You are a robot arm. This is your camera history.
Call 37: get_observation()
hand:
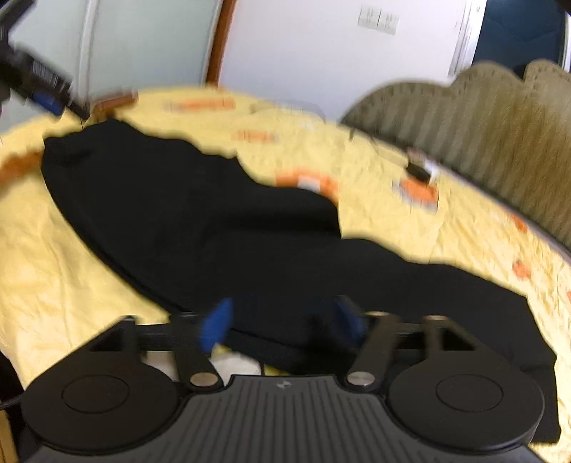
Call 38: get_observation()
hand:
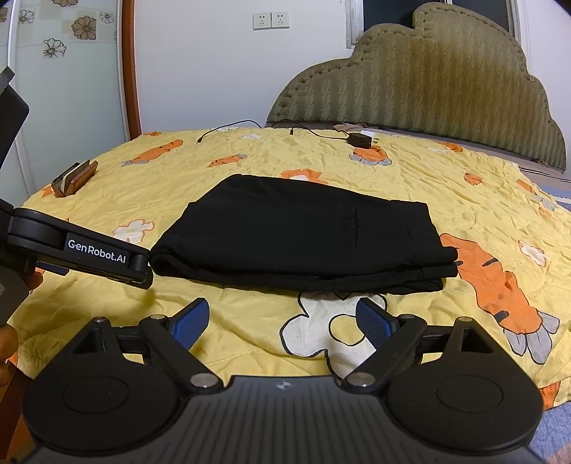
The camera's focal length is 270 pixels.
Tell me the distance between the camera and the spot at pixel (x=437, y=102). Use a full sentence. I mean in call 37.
Measured from the camera, the spot at pixel (x=437, y=102) is 0.872 m away.
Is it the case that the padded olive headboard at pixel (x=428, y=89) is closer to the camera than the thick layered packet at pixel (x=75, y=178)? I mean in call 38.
no
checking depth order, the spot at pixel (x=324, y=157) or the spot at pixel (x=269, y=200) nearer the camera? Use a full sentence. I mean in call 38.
In the depth comparison of the spot at pixel (x=324, y=157) and the spot at pixel (x=269, y=200), the closer one is the spot at pixel (x=269, y=200).
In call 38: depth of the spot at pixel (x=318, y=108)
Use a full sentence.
From where the picture was taken, the spot at pixel (x=318, y=108) is about 1.152 m away.
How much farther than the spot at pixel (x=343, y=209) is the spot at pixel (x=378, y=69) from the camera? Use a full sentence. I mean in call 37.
Compared with the spot at pixel (x=343, y=209), the spot at pixel (x=378, y=69) is farther from the lens by 0.608 m.
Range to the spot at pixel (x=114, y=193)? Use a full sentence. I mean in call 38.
The camera sees the spot at pixel (x=114, y=193) at a depth of 0.428 m.
